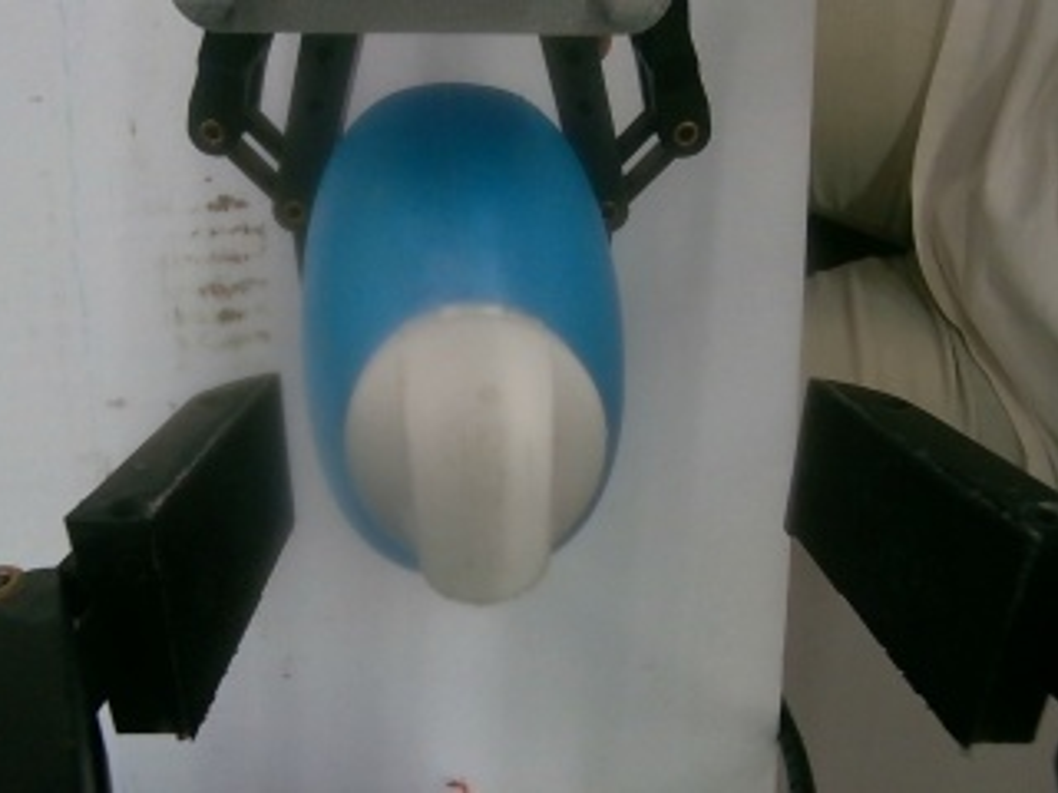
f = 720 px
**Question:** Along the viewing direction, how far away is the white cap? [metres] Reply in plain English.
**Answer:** I'd estimate 0.084 m.

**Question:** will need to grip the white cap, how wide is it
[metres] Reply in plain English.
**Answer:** Best guess: 0.033 m.

